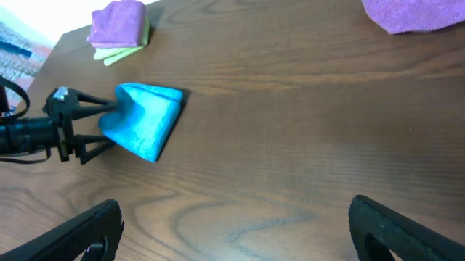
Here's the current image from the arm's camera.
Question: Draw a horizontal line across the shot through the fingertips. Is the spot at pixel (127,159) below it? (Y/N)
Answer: N.

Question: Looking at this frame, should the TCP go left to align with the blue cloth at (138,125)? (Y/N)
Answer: Y

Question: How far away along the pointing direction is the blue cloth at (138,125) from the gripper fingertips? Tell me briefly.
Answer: 32.7cm in the pointing direction.

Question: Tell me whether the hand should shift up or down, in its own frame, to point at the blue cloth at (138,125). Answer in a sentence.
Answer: The gripper should go down.

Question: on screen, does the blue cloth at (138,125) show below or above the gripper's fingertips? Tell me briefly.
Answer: The blue cloth at (138,125) appears above the gripper's fingertips in the picture.

